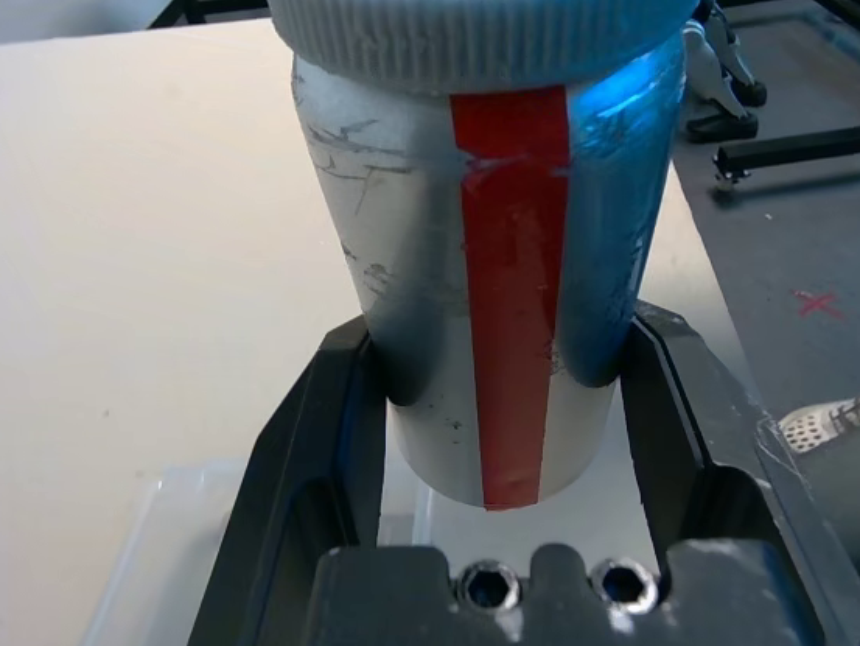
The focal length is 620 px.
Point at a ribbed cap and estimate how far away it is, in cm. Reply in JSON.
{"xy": [457, 10], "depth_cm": 5.7}
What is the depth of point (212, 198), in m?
0.379
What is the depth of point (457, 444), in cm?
11.5
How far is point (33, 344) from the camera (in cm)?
29.8
